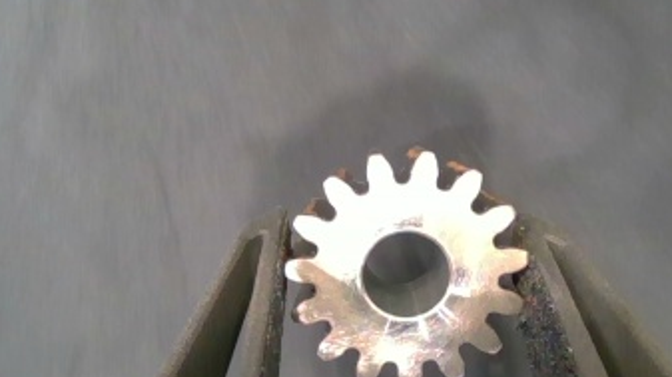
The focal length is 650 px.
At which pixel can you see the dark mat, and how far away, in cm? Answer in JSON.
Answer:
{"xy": [6, 132], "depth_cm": 17.0}

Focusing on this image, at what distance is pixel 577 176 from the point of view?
0.17 meters

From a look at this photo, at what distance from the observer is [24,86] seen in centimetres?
17.0

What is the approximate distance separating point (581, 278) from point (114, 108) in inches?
4.83

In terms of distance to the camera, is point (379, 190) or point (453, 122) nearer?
point (379, 190)

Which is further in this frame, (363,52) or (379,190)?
(363,52)

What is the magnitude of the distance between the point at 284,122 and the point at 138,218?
46 mm

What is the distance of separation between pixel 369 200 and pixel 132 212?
8.5 centimetres

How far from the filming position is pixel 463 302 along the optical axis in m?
0.11

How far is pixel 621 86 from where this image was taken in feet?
0.55

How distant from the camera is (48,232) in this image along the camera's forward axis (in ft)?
0.56

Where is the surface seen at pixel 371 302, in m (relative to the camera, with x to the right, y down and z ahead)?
(0.006, 0.020, 0.113)

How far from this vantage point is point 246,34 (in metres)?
0.17

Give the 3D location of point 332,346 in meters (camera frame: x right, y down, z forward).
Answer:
(-0.001, 0.029, 0.115)

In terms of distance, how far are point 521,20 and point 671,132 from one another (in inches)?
1.90

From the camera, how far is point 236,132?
169 millimetres

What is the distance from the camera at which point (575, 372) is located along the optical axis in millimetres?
85

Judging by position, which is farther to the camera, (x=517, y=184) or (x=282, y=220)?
(x=517, y=184)
